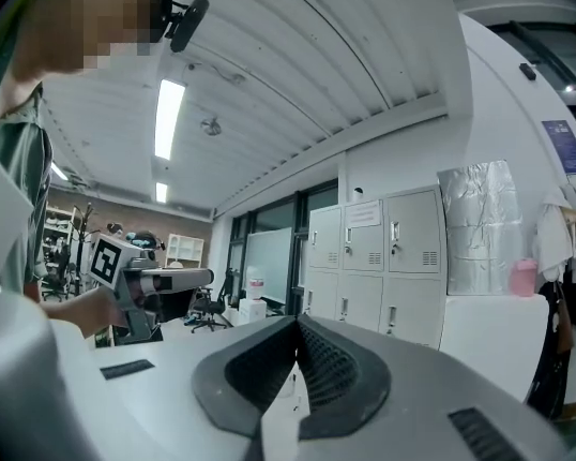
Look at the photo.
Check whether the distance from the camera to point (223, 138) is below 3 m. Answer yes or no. Yes.
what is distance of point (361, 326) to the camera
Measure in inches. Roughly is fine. Roughly 31 in.
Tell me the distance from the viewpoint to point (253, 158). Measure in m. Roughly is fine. Roughly 2.30 m.
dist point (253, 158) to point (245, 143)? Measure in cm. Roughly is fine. Roughly 33 cm.
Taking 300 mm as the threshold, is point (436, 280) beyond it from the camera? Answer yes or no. Yes.
